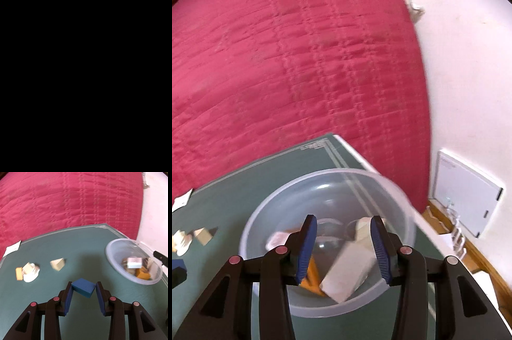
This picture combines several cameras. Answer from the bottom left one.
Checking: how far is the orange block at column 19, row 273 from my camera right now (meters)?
0.203 m
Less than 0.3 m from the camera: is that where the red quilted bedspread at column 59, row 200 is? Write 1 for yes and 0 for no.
0
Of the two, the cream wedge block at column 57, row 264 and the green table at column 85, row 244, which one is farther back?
the green table
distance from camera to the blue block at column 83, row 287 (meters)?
0.103 m
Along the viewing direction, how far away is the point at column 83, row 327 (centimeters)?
11.2 cm
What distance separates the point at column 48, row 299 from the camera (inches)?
6.4 in
